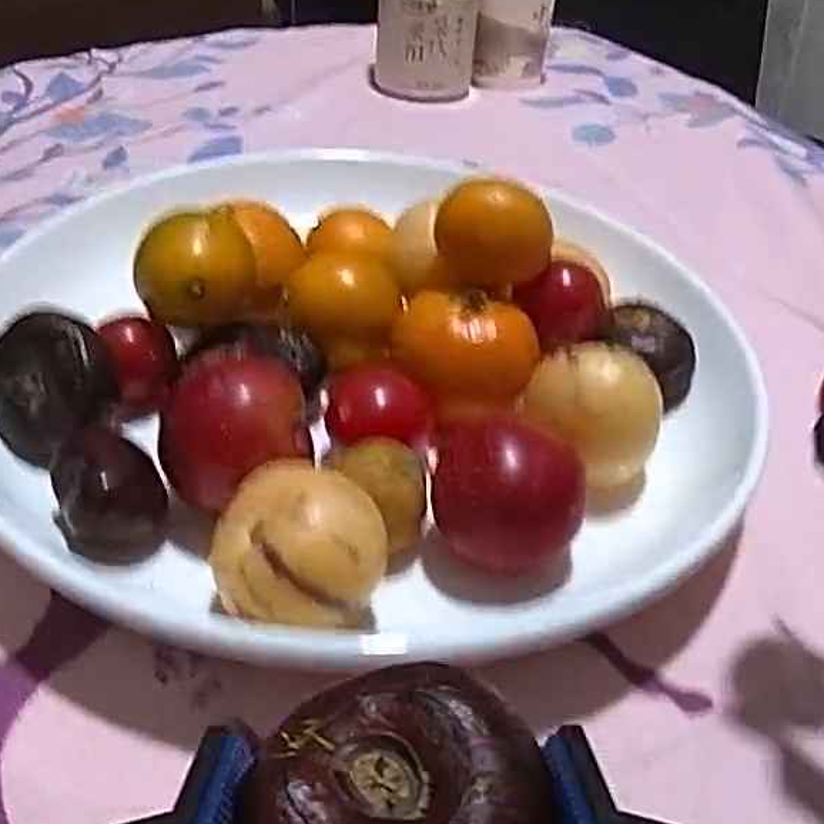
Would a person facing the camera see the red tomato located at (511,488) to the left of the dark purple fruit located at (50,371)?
yes
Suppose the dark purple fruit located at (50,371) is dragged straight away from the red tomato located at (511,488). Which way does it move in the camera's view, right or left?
left
